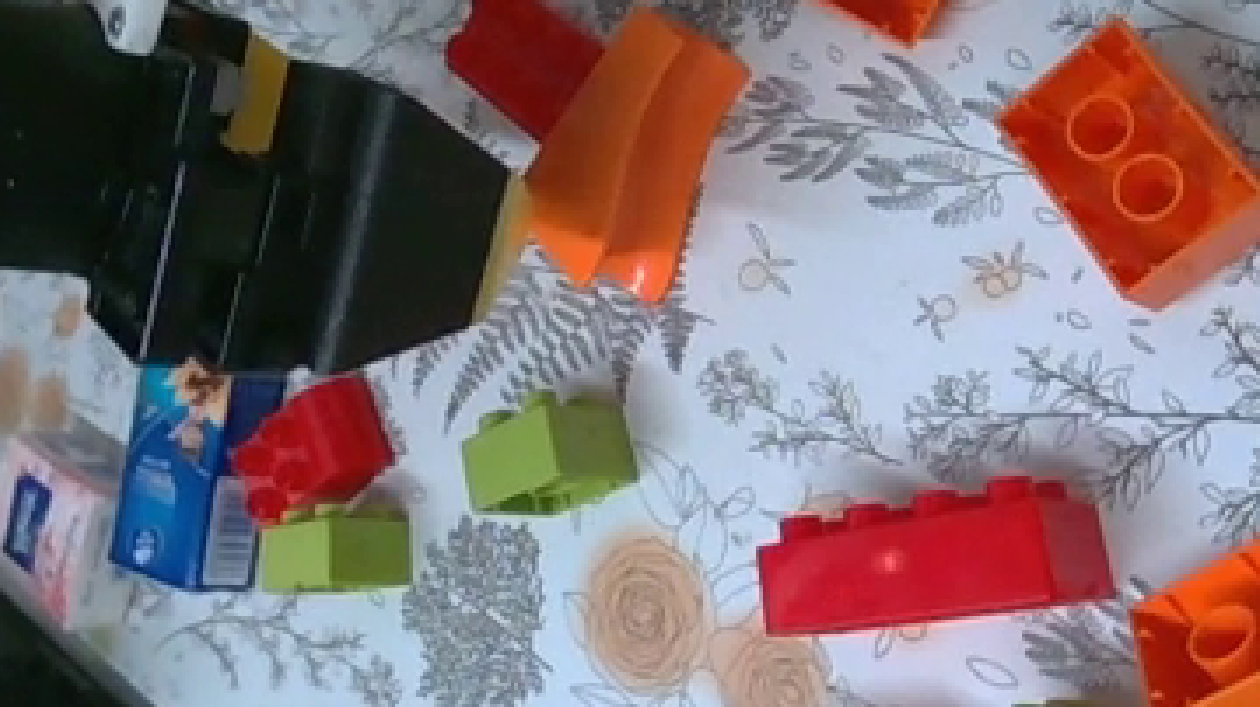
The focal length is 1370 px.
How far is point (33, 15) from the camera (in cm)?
25.3
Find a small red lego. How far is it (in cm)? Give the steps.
Position in the image: (946, 554)
Edges: (759, 587), (1101, 530)
Apparent size = √((1101 - 759)² + (587 - 530)²) = 347 px
Real size ≈ 6.9 cm
Distance from the camera = focal length × real size / apparent size = 1370 × 6.9 / 347 = 27.2 cm
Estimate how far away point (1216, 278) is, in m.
0.268
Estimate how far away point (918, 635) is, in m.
0.298
